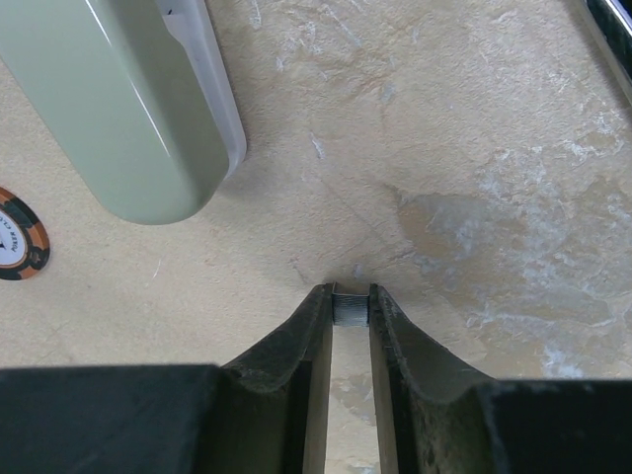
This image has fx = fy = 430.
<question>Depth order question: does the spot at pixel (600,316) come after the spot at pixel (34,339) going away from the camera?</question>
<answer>No.</answer>
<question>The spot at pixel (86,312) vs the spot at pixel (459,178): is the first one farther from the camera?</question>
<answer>Yes.</answer>
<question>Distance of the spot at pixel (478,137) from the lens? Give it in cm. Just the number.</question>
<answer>11.8</answer>
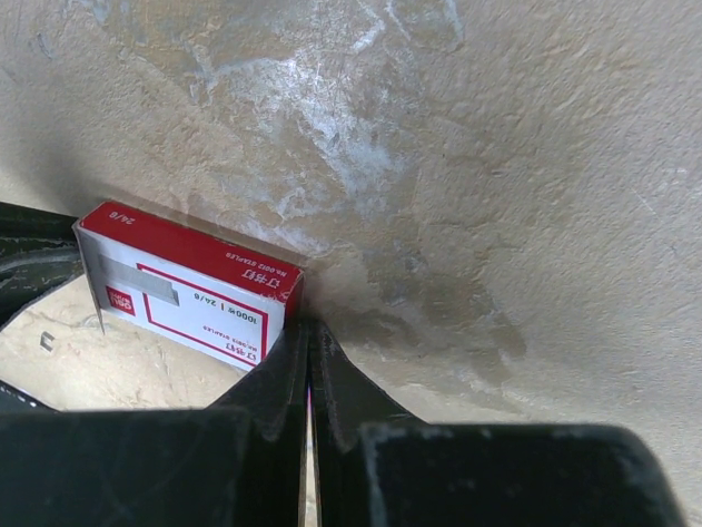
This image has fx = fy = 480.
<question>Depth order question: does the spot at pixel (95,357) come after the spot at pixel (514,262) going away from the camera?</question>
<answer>Yes.</answer>
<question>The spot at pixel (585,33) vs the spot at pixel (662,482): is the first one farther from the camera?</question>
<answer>Yes.</answer>
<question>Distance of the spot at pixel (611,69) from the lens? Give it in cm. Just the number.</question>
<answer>8.4</answer>
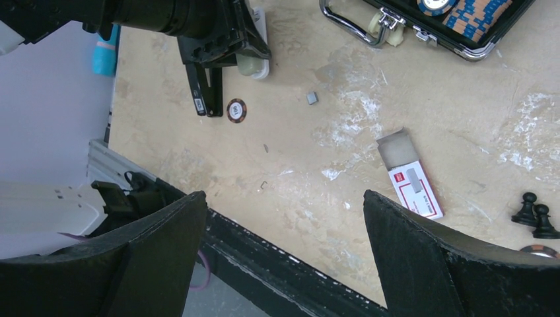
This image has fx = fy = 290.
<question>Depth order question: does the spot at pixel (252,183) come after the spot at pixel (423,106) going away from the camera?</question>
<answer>Yes.</answer>
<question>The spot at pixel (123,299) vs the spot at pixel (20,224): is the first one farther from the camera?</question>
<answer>No.</answer>
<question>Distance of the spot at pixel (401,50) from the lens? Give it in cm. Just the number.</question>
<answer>33.6</answer>
